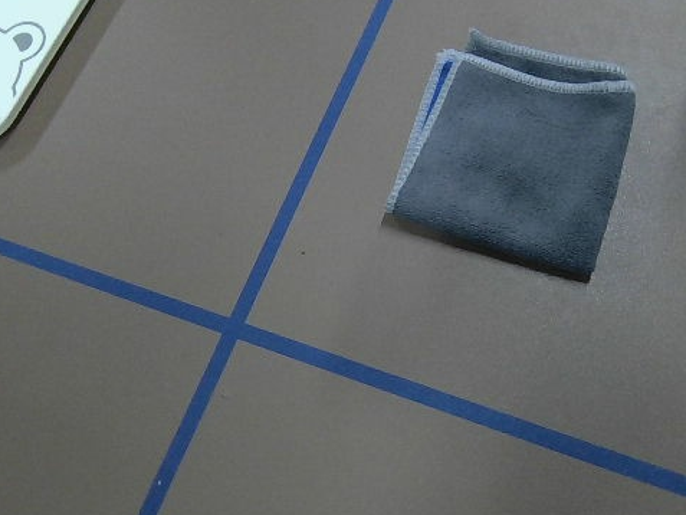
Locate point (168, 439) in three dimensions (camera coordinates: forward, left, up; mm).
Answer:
(376, 97, -102)

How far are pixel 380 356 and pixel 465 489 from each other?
8.5 cm

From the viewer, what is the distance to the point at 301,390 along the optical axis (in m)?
0.373

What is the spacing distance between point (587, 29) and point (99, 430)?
38.8cm

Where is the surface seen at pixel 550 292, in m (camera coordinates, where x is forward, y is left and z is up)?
(0.369, -0.117, -0.020)

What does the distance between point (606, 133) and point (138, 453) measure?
1.058 ft

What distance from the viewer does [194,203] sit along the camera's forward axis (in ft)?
1.404

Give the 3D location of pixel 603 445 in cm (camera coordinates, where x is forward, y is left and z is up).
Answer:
(33.6, -13.5, -9.8)

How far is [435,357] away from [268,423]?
0.099 metres

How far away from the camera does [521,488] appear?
33.5 centimetres

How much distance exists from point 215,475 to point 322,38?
0.948 ft

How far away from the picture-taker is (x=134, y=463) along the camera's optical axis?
14.72 inches

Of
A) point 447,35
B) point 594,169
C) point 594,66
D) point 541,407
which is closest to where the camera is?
point 541,407

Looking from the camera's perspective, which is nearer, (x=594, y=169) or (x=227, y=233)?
(x=594, y=169)

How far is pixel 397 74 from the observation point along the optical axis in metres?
0.438

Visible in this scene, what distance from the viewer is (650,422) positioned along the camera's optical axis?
335 millimetres

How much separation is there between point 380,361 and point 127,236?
7.09 inches

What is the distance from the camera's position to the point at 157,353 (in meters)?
0.395

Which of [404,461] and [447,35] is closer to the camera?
[404,461]

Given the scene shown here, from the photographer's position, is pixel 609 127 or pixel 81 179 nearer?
pixel 609 127

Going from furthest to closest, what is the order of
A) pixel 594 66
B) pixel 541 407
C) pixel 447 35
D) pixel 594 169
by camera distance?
1. pixel 447 35
2. pixel 594 66
3. pixel 594 169
4. pixel 541 407

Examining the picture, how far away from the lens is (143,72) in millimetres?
472

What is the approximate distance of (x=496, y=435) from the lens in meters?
0.346
